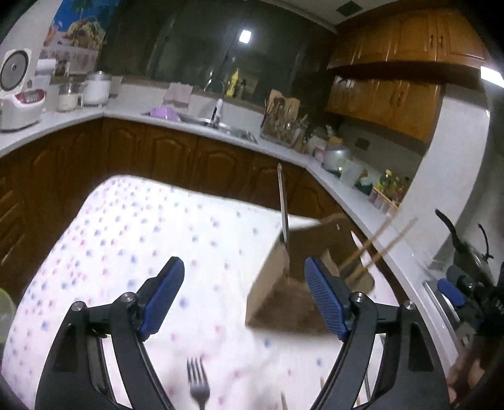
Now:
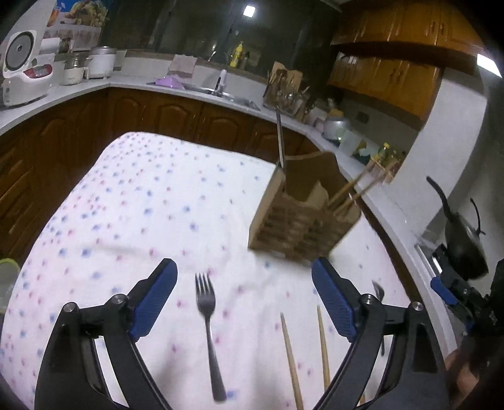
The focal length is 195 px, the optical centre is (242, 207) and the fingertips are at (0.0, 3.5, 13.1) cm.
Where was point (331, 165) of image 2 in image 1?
[341, 232]
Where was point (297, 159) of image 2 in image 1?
[301, 229]
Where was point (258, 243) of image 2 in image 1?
[257, 320]
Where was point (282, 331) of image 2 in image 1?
[282, 408]
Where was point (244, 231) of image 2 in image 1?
[241, 304]
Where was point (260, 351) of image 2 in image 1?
out of view
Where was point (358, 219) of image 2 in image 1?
[372, 288]
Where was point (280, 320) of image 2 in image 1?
[280, 399]
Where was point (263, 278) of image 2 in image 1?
[262, 358]
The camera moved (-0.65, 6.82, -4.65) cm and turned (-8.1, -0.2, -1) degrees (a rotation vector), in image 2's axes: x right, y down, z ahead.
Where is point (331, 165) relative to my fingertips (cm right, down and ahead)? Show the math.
In image 1: (341, 232)
Lens distortion: too large to triangulate
Estimated depth ≈ 28.6 cm
Right of the camera ≈ 14.3 cm
Down from the camera ≈ -6.8 cm
From the fingertips = (right, down, depth) - fingertips = (14.3, -6.8, 28.6) - (0.0, 3.5, 13.1) = (14.3, -10.3, 15.5) cm
If I closed now, would that point be between the fingertips? no
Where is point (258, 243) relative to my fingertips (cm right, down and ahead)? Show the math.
In image 1: (257, 320)
Lens distortion: too large to triangulate
Estimated depth ≈ 30.9 cm
Right of the camera = (x - centre x) · depth / focal length = (258 - 242) · 30.9 / 195 = 2.5 cm
Down from the camera = (y - centre y) · depth / focal length = (243 - 207) · 30.9 / 195 = 5.7 cm
From the fingertips = (right, down, depth) - fingertips = (2.5, 5.7, 30.9) - (0.0, 3.5, 13.1) = (2.5, 2.2, 17.8) cm
If I closed now, would that point be between the fingertips? no
